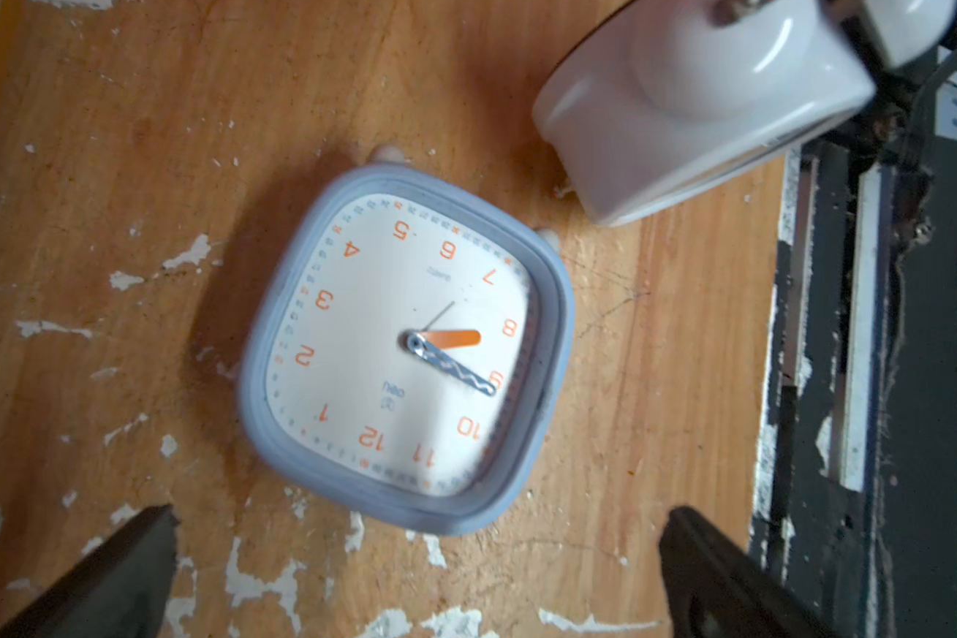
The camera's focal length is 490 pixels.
What's the remaining forward stroke to the blue clock at (x=406, y=354) (cm)?
Answer: 6.4 cm
